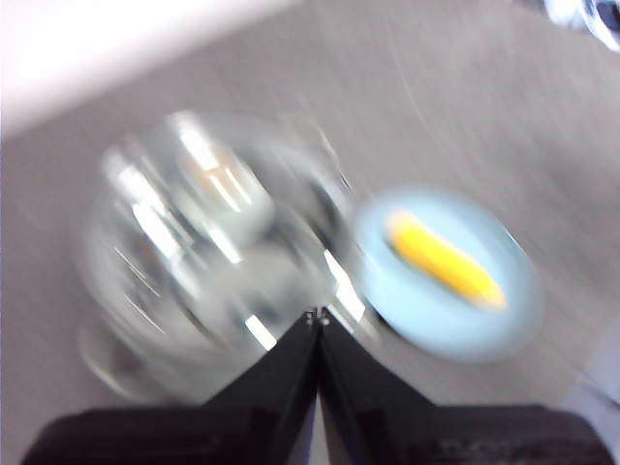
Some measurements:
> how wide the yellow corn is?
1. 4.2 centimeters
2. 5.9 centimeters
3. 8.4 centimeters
1. 4.2 centimeters
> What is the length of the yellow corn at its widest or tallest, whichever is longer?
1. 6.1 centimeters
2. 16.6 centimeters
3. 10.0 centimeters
2. 16.6 centimeters
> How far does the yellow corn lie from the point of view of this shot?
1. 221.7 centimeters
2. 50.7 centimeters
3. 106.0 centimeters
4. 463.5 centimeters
2. 50.7 centimeters
